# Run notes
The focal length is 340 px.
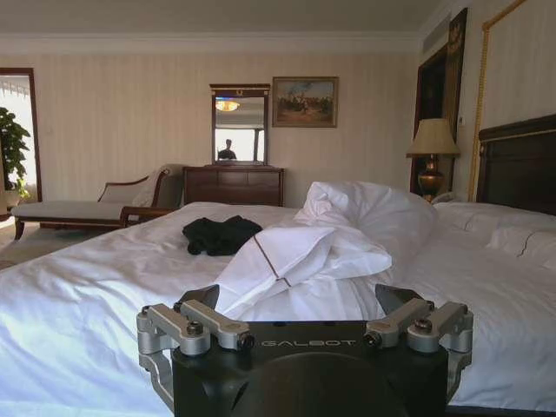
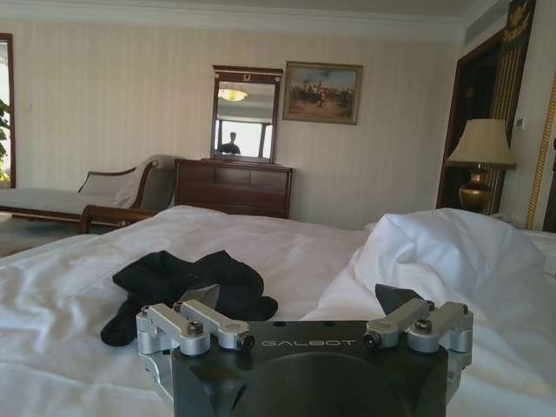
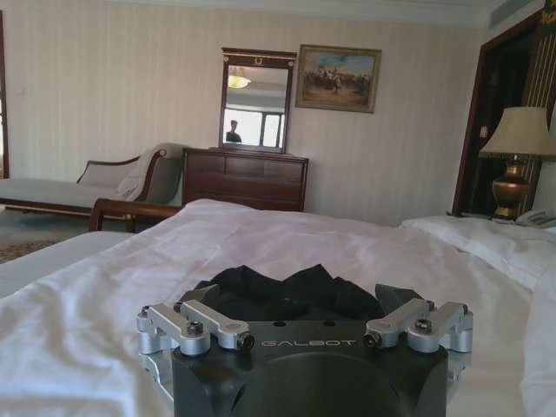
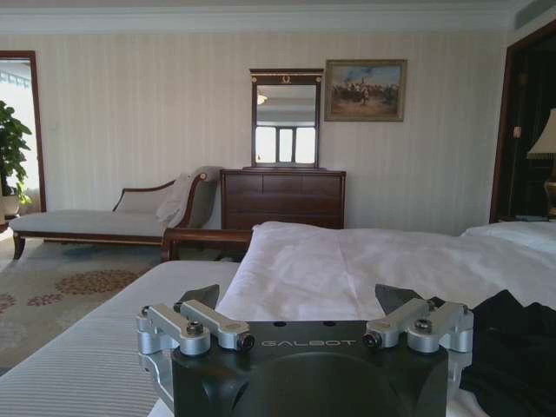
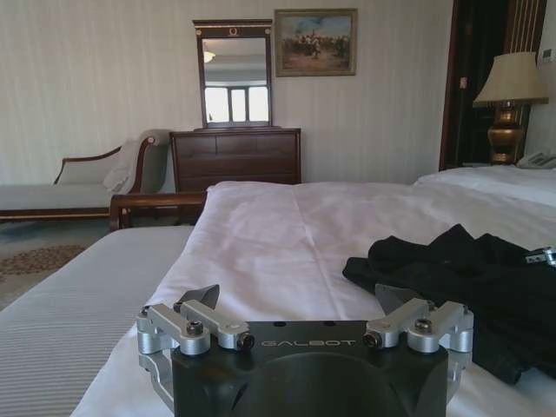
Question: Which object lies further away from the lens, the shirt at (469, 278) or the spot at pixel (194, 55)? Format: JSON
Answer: {"result": "spot at pixel (194, 55)"}

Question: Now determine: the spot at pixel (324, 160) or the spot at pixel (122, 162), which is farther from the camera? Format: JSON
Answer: {"result": "spot at pixel (324, 160)"}

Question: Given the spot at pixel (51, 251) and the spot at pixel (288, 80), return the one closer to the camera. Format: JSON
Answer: {"result": "spot at pixel (51, 251)"}

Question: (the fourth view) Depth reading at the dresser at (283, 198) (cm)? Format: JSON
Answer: {"result_cm": 310}

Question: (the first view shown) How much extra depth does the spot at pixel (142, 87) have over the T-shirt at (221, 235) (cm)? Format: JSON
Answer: {"result_cm": 302}

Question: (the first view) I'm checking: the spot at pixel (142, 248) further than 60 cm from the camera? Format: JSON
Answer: {"result": true}

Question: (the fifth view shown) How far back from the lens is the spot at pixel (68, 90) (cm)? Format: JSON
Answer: {"result_cm": 321}

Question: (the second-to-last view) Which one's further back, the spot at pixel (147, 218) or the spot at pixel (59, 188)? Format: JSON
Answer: {"result": "spot at pixel (59, 188)"}

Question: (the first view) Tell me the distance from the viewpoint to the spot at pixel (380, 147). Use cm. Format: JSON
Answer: {"result_cm": 413}

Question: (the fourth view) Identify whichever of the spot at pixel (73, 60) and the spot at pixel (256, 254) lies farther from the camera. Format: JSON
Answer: {"result": "spot at pixel (73, 60)"}

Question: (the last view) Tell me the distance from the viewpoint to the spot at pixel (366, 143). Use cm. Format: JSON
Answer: {"result_cm": 353}

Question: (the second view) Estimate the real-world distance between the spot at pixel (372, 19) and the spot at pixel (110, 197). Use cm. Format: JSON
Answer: {"result_cm": 321}

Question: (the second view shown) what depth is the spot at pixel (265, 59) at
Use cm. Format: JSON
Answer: {"result_cm": 355}

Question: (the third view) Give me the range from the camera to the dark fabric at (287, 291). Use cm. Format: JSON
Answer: {"result_cm": 56}

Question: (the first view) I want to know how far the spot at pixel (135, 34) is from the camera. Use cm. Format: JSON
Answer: {"result_cm": 407}

